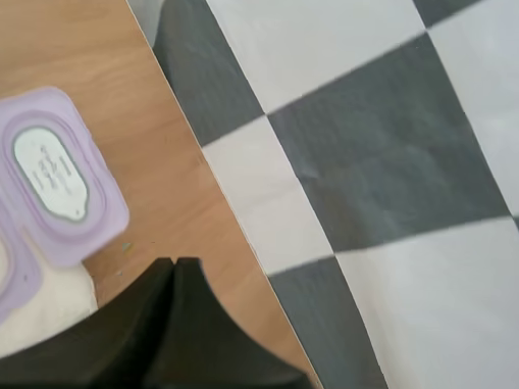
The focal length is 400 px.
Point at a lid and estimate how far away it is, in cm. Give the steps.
Position in the image: (33, 136)
Edge pixels: (10, 98), (96, 250)
Apparent size = sqrt((96 - 10)^2 + (250 - 98)^2) = 175 px
True size: about 10.9 cm
Depth = focal length * true size / apparent size = 400 * 10.9 / 175 = 24.9 cm
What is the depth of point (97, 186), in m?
0.273
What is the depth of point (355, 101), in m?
0.342
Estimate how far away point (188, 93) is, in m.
0.415
